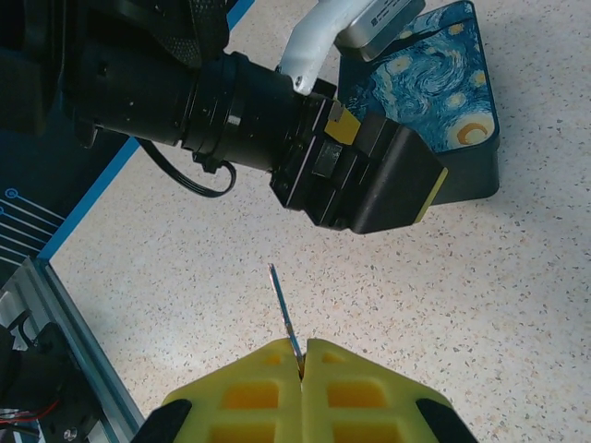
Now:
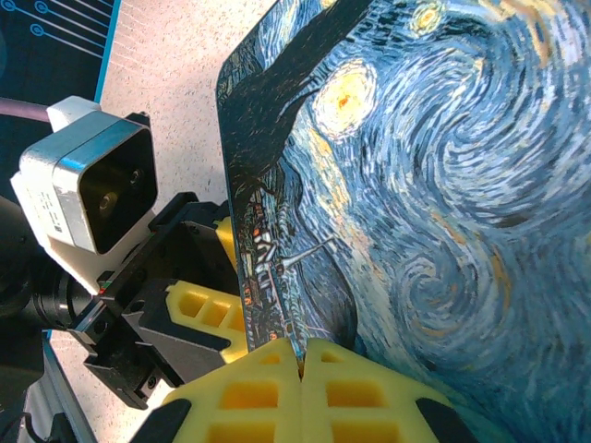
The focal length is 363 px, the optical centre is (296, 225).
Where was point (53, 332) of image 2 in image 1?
[56, 254]
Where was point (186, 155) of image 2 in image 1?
hidden
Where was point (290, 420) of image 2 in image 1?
on the gripper
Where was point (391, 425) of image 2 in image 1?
on the gripper
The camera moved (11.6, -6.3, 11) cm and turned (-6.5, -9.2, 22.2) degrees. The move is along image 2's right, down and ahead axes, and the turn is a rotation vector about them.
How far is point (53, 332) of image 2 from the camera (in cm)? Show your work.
In image 1: (56, 254)
Lens distortion: small
Without the rotation = (56, 254) rotated by (6.5, 9.2, -22.2) degrees = (152, 283)
Parallax in x = 152 - 53 = 99 px
Pixels from centre = 152 - 296 = -144 px
Depth = (focal length × move right - pixels from centre × move ahead) / parallax = (363 × 11.6 - (-144) × 11) / 99 = (4210.8 - (-1584)) / 99 = 5794.8 / 99 = 58.5 cm
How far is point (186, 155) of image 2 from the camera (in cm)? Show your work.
In image 1: hidden, so can't triangulate
Estimated depth ≈ 33.6 cm
